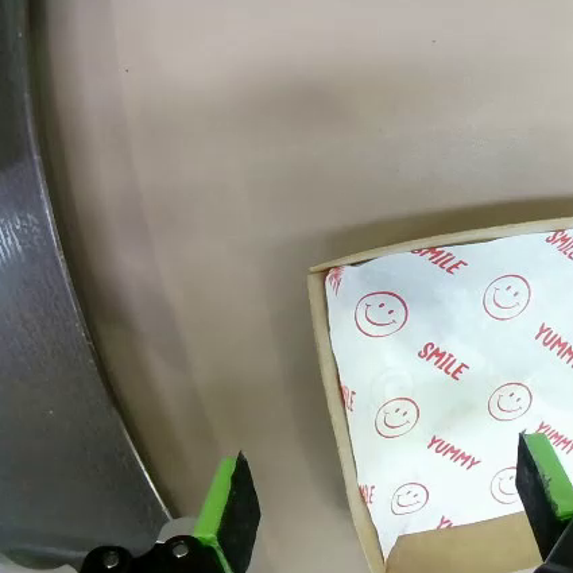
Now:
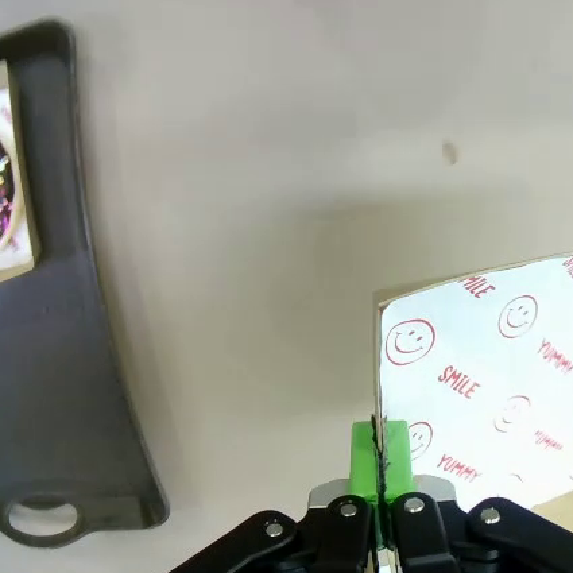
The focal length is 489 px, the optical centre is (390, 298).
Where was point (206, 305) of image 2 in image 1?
[295, 229]
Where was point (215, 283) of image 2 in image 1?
[313, 182]
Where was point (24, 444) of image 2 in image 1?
out of view
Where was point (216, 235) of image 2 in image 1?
[317, 78]
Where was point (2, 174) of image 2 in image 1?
out of view
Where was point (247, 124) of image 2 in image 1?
out of view
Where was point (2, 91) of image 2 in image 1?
out of view
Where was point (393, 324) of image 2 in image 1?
moved
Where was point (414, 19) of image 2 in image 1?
out of view
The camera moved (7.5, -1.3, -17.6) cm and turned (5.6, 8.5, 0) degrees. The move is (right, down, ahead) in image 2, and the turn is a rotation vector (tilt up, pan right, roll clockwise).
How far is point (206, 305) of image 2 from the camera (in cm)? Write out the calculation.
Match in image 1: (295, 229)
Lens distortion: too large to triangulate
Estimated depth: about 33.1 cm
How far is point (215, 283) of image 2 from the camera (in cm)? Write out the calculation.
Match in image 1: (313, 182)
Lens distortion: too large to triangulate
Estimated depth: about 33.0 cm
